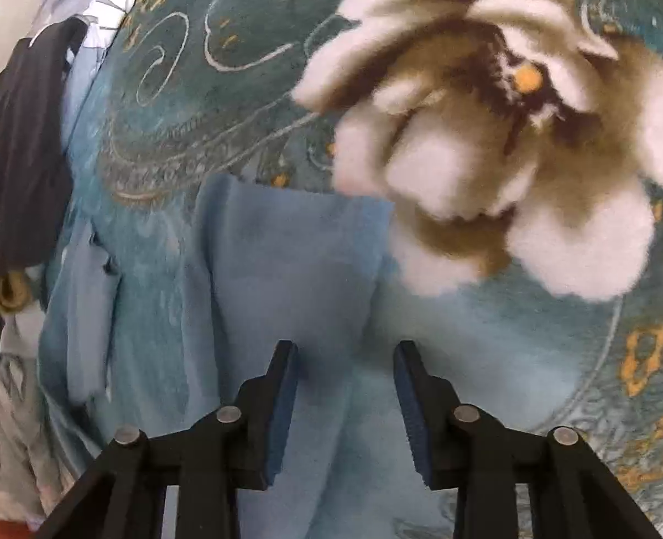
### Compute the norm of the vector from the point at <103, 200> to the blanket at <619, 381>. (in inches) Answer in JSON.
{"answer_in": 13.5}

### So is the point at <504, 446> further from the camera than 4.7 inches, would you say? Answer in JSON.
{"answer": false}

